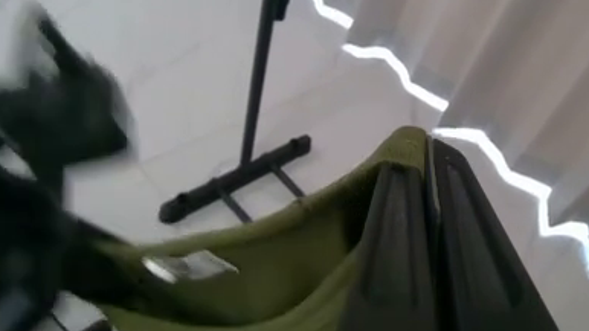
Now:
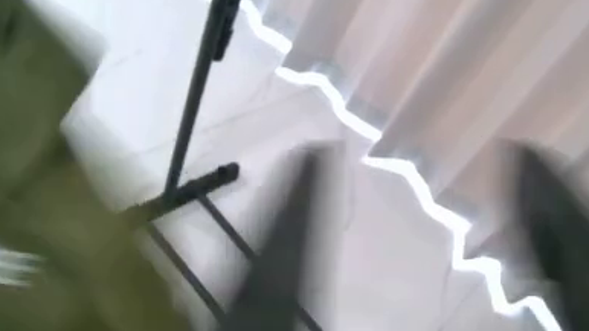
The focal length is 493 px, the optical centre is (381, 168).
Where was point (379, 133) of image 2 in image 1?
[446, 103]
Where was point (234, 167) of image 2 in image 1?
[306, 139]
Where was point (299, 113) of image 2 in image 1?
[366, 87]
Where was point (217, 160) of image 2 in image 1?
[289, 134]
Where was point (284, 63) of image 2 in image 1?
[348, 38]
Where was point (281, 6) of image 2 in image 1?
out of view
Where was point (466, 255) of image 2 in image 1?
[551, 222]
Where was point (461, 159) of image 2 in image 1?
[537, 120]
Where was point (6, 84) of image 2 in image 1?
moved
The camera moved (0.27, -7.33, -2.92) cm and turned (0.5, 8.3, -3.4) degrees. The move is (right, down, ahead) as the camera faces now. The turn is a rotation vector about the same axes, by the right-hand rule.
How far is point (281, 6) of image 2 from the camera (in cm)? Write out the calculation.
Match in image 1: out of view, so can't triangulate
Depth by eye ≈ 159.4 cm
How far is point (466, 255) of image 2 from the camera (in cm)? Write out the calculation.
Match in image 1: (551, 222)
Lens distortion: small
Without the rotation = (551, 222) rotated by (-0.5, -8.3, 3.4) degrees = (471, 232)
Parallax in y = 232 − 255 = -23 px
Pixels from centre = 232 − 168 = 64 px
Depth = (focal length × move down − pixels from centre × move ahead) ÷ parallax = (493 × (-7.33) − 64 × (-2.92)) ÷ (-23) = (-3613.69 − (-186.88)) ÷ (-23) = -3426.81 ÷ (-23) = 149.0 cm
